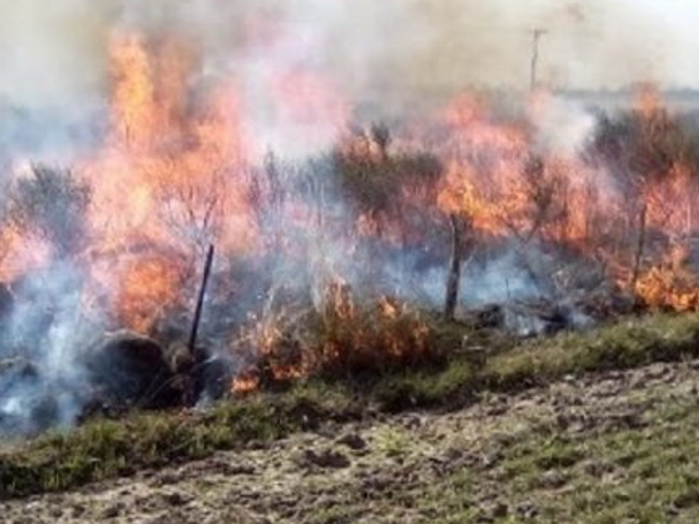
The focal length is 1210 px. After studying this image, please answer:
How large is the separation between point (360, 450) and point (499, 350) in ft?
10.3

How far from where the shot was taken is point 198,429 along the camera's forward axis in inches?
356

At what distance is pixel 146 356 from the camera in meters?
10.6

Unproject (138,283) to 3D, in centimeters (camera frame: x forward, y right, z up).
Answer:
(1335, -233, -24)

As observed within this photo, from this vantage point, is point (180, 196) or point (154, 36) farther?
point (154, 36)

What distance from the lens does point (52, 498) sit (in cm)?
795

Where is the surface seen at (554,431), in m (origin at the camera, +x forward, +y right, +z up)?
(8.83, 1.49, -1.23)

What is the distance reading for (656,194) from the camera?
61.8 feet

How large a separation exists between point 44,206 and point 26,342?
118 inches

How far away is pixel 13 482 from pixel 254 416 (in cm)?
199

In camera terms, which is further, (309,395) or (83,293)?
(83,293)

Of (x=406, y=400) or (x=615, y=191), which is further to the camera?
(x=615, y=191)

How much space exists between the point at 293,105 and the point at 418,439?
1332 centimetres

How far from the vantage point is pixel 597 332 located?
12.0 m

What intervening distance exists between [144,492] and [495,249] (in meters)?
9.21

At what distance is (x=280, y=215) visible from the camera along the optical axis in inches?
607

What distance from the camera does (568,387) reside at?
33.8 ft

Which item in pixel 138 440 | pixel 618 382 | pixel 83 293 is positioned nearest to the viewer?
pixel 138 440

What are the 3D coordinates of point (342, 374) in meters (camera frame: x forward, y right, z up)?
(10.51, -0.06, -0.98)

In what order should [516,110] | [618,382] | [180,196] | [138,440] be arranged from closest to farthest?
[138,440], [618,382], [180,196], [516,110]

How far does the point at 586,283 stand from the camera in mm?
15164

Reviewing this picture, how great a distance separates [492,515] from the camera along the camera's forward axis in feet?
23.1

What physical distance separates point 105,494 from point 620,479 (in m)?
3.33
